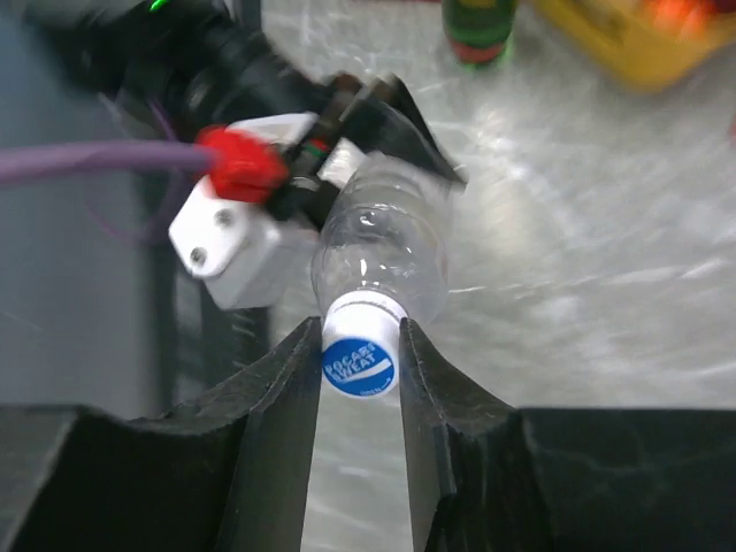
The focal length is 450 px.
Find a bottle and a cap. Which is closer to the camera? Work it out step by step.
Bottle: at (478, 25), depth ≈ 39.4 cm
Cap: at (361, 328), depth ≈ 13.5 cm
Comparison: 13.5 < 39.4
Closer: cap
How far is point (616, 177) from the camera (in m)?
0.435
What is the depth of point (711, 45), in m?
0.337
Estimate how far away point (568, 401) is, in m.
0.427
